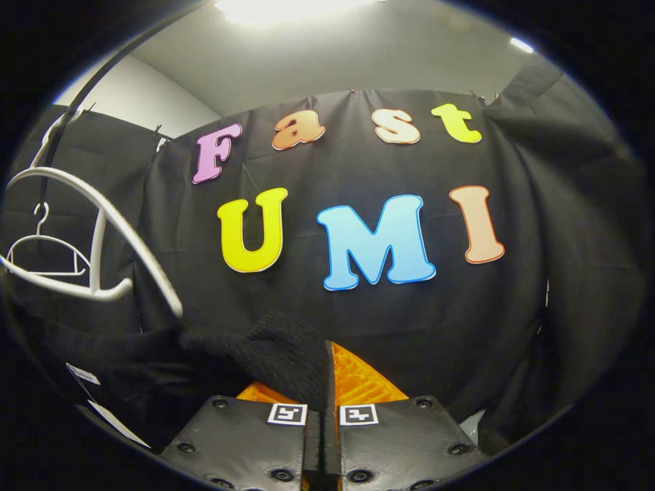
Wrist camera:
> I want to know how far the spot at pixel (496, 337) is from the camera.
51.7cm.
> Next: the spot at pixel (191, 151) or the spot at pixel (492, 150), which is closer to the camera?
The spot at pixel (492, 150).
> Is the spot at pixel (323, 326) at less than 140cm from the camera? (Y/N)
Y.
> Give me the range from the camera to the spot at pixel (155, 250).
72.3cm.
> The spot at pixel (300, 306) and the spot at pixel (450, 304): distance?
45.6cm.
